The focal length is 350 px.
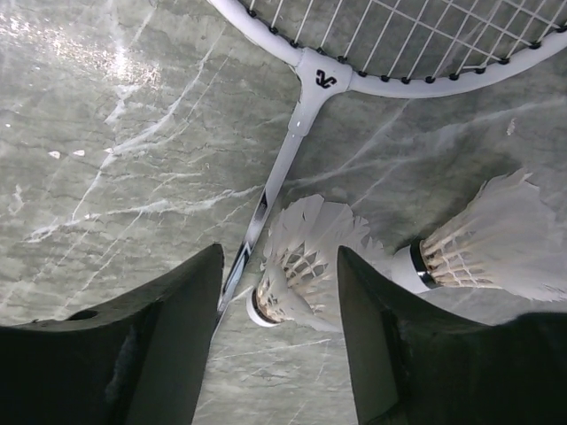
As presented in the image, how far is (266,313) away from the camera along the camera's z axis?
189 millimetres

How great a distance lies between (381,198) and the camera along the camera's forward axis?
0.181 metres

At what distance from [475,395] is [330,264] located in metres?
0.138

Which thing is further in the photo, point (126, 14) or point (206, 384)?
point (206, 384)

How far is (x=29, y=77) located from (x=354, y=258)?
141mm

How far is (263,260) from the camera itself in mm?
202

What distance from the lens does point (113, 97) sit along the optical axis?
140 mm

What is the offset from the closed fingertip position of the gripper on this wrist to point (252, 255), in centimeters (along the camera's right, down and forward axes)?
(-1.6, 0.7, 4.9)

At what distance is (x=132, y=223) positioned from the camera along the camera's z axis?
0.180 metres

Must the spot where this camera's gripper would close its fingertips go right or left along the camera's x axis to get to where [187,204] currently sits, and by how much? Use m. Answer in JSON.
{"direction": "left", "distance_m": 0.046}

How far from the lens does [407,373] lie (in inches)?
2.30

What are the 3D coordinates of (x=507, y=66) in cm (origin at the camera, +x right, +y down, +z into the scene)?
(8.5, -5.6, 13.5)

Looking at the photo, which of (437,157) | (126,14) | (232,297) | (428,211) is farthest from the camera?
(232,297)

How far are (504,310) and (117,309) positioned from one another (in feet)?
0.872

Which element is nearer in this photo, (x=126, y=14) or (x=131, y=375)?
(x=131, y=375)

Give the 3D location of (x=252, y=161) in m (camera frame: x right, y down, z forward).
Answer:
(-0.017, -0.023, 0.162)

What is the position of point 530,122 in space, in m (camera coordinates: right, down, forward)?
(0.111, -0.041, 0.159)

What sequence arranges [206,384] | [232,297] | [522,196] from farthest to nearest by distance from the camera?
[206,384]
[232,297]
[522,196]

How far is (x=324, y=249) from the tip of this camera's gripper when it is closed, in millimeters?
39

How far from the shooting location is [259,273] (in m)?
0.209

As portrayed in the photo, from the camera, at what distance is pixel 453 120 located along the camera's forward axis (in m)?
0.156

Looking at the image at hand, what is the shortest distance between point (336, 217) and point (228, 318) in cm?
10.9

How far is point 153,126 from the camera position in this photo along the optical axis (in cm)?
14.8

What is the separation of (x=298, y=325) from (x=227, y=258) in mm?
82

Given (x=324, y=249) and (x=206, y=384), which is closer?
(x=324, y=249)

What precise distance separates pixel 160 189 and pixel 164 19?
0.075 m

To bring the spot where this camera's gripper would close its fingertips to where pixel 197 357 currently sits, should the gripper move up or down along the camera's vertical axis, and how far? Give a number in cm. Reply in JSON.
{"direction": "down", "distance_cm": 2.9}
